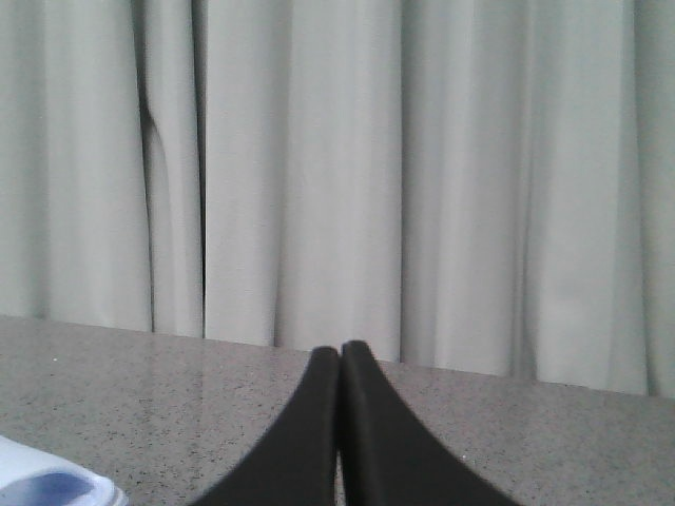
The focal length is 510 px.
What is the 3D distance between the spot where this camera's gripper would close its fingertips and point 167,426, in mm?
407

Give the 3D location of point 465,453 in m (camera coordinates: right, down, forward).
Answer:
(0.109, 0.185, 0.455)

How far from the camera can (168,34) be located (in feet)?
2.127

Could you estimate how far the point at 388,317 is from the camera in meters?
0.650

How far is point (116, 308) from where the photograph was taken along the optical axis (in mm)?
714

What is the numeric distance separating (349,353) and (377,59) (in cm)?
56.1

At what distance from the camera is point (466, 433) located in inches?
19.32

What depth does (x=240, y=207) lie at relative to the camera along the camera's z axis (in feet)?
2.163

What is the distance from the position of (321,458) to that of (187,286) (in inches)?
25.68

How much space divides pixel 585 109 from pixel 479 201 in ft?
0.514

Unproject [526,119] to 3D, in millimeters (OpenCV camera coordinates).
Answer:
(224, -148, 628)

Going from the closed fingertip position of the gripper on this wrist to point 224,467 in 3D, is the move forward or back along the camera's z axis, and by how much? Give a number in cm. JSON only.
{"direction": "forward", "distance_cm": 29.4}

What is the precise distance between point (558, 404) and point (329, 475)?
0.573m

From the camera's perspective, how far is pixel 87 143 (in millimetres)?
705

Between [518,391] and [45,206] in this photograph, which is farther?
[45,206]

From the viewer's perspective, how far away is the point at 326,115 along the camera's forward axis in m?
0.661

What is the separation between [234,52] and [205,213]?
208 mm

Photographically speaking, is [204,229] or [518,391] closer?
[518,391]

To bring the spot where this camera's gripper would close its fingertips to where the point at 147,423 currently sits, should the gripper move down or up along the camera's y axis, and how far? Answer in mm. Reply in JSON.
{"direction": "down", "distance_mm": 132}

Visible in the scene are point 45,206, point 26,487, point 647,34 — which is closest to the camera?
point 26,487

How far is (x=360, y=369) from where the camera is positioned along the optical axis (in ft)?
0.322

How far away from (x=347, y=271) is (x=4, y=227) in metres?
0.486

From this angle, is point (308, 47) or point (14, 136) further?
point (14, 136)

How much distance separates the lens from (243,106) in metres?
0.642

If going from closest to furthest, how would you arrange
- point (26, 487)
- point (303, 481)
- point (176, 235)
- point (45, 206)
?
point (303, 481), point (26, 487), point (176, 235), point (45, 206)

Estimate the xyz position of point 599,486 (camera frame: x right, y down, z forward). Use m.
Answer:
(0.209, 0.198, 0.422)

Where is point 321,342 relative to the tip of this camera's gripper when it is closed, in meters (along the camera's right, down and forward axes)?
(-0.028, 0.102, 0.574)
